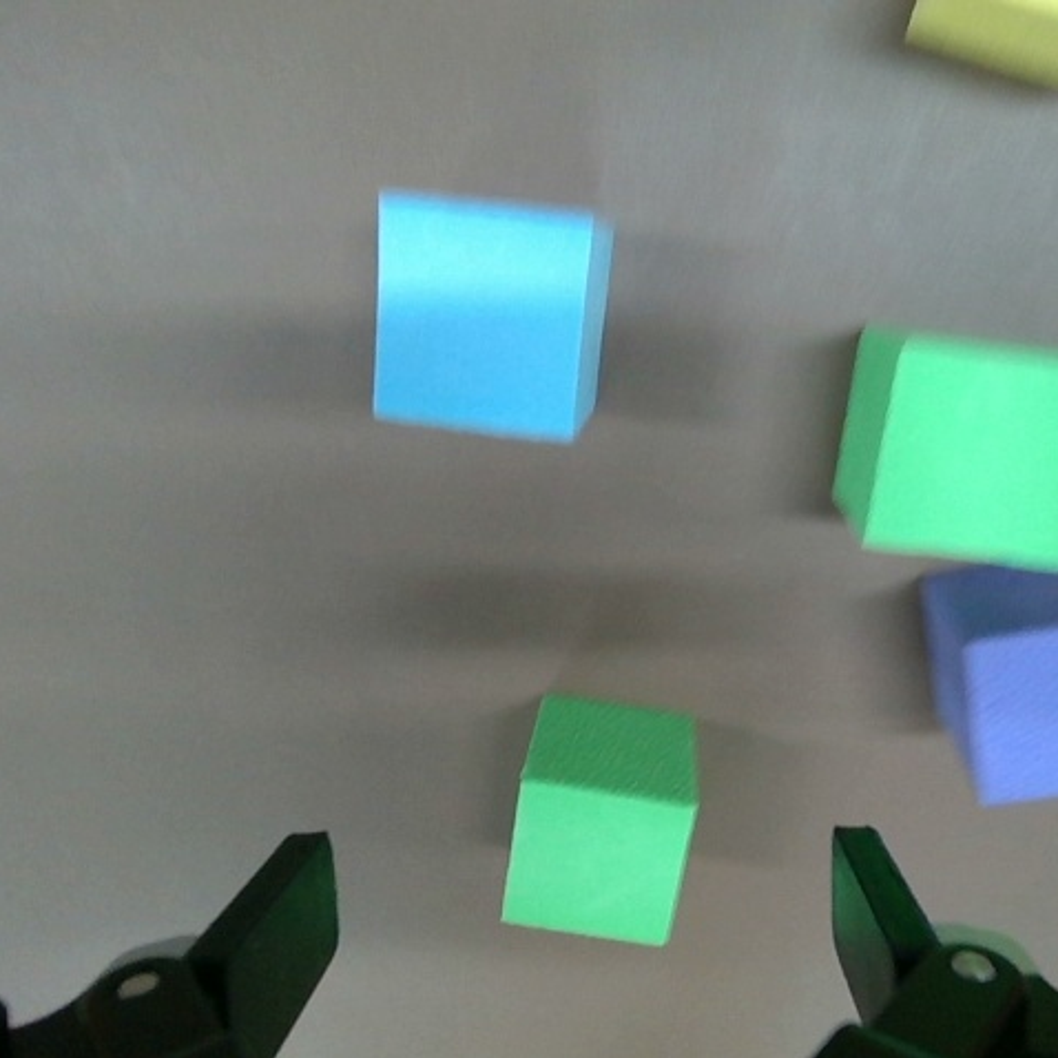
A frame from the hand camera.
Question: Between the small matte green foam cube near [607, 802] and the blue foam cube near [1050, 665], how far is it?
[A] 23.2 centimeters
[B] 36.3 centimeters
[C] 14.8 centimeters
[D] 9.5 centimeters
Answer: C

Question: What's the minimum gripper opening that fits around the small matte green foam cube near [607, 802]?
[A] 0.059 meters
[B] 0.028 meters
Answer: A

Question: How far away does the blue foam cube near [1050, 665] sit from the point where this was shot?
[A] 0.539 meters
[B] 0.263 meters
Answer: B

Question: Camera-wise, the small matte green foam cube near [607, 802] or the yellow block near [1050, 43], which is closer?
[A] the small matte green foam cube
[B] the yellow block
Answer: B

